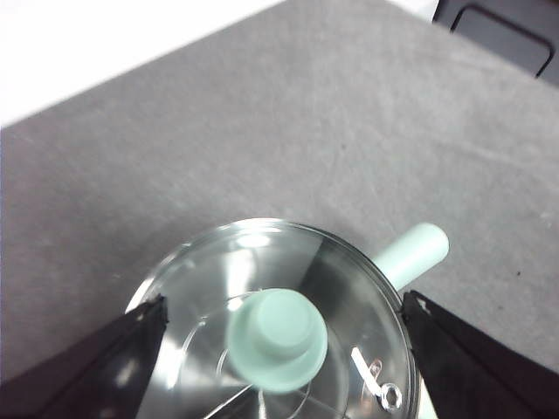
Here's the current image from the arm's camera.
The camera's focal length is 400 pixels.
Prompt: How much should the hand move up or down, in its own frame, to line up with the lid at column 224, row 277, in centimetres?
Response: The gripper should go 5.5 cm down.

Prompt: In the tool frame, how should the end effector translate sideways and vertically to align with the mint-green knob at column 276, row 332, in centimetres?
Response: Move 0.5 cm left and 4.1 cm down.

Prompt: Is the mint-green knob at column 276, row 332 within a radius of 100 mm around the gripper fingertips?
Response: Yes.

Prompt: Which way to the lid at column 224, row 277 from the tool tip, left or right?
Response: Going by the photo, left.

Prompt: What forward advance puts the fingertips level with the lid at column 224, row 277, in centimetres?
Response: About 11.1 cm along the axis.

